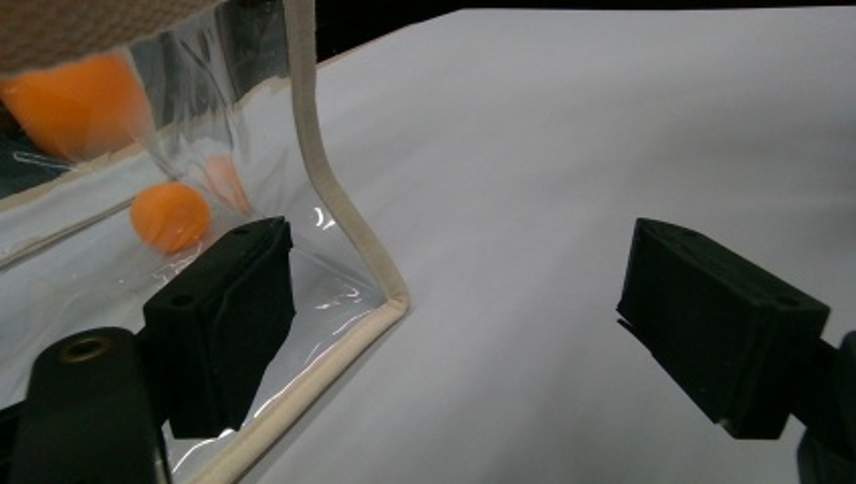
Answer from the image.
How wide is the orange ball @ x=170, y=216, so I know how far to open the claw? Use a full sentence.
The span of the orange ball @ x=170, y=216 from edge to edge is 4.0 cm.
